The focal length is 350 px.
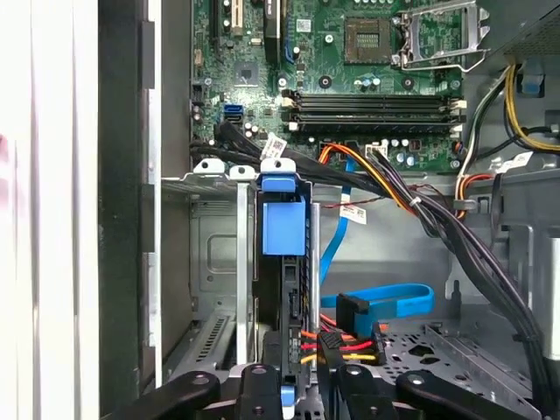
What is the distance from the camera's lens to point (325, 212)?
13.15 inches

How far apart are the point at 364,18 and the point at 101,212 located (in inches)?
11.22

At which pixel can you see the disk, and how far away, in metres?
(296, 289), 0.179 metres

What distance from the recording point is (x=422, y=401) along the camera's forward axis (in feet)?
0.344

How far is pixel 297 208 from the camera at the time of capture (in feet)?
0.571

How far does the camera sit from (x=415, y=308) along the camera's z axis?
18.8cm

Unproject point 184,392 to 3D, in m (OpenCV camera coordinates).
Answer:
(-0.027, 0.051, 0.100)

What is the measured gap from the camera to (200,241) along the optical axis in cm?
32.8

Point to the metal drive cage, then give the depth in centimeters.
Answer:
[213,254], 32.9 centimeters

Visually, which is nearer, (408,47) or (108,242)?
(108,242)

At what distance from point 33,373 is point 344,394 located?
14.24 inches

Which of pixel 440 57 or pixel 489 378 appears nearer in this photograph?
pixel 489 378

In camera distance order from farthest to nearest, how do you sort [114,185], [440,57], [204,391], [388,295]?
[440,57]
[388,295]
[114,185]
[204,391]

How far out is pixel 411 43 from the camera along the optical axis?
0.308 metres

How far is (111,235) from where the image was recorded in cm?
15.6

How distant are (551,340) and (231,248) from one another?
24.2cm

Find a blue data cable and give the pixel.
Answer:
[385,302]

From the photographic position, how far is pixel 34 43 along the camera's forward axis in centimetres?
33.1

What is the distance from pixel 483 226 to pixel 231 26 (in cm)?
26.8

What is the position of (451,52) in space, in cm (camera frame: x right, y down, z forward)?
(15.0, -14.1, 29.8)
